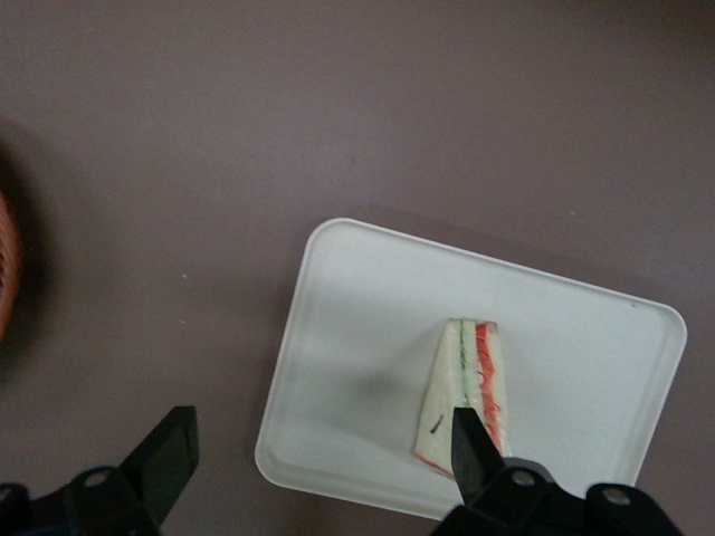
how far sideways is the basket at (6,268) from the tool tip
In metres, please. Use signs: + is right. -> -0.262
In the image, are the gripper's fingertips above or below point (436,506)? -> above
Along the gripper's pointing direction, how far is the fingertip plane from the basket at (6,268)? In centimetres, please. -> 17.9
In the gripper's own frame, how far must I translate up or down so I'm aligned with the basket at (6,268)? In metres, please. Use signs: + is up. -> 0.027
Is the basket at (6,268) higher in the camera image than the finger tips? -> yes
